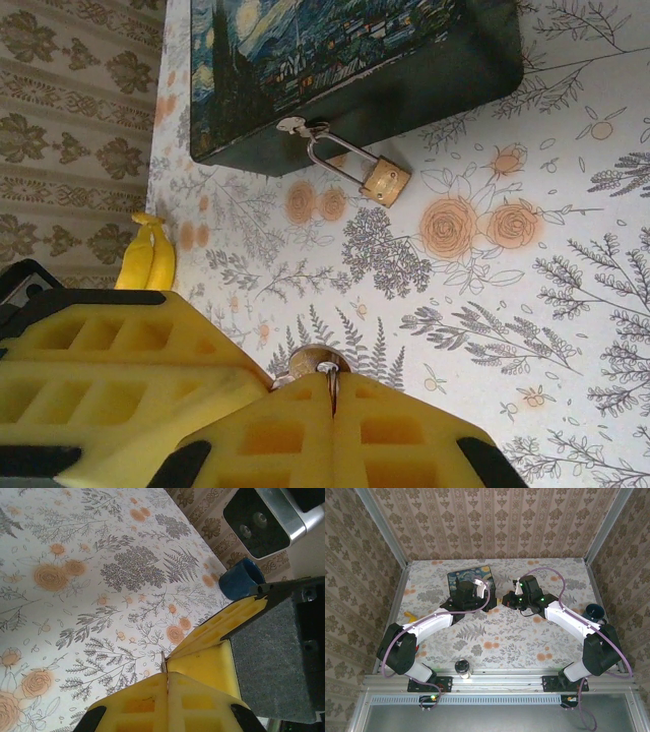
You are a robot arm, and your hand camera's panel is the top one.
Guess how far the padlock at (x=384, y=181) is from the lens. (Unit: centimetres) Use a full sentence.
The depth of the padlock at (x=384, y=181) is 27.4 cm.
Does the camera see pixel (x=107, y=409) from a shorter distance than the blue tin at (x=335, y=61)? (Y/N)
Y.
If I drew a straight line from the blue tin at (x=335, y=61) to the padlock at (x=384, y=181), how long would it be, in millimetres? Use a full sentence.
The distance of the blue tin at (x=335, y=61) from the padlock at (x=384, y=181) is about 87 mm.
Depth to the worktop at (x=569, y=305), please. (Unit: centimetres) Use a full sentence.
The estimated depth of the worktop at (x=569, y=305) from the camera is 20.9 cm.
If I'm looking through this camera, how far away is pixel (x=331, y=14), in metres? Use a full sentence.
The camera sees pixel (x=331, y=14) at a depth of 0.223 m.
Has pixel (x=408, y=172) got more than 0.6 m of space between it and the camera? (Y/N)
N.
